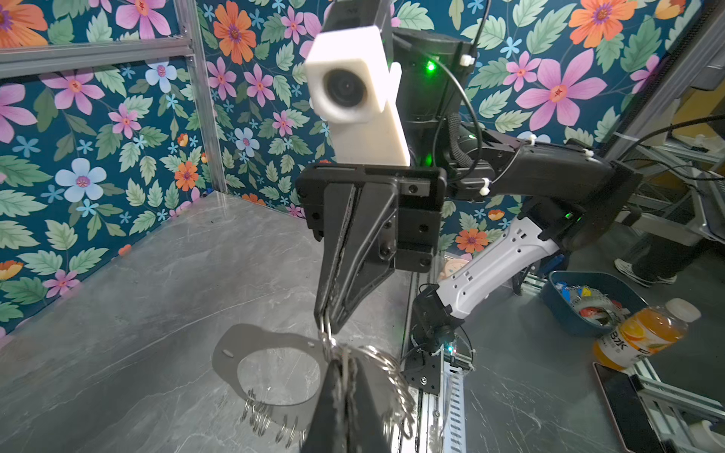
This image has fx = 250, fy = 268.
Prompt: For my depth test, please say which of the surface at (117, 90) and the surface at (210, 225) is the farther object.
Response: the surface at (210, 225)

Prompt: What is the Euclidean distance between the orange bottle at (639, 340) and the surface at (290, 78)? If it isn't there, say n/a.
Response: 0.963 m

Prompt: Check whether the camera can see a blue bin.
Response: yes

